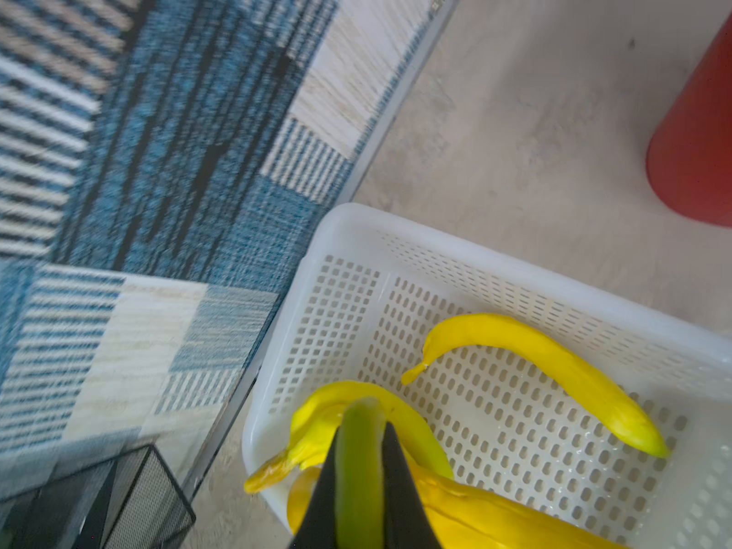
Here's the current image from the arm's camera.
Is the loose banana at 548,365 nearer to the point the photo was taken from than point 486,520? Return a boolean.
False

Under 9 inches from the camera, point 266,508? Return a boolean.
False

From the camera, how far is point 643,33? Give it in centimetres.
Approximately 26.2 centimetres

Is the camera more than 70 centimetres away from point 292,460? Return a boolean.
False

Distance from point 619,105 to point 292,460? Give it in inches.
Approximately 16.1 inches

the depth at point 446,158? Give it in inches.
Approximately 13.4 inches

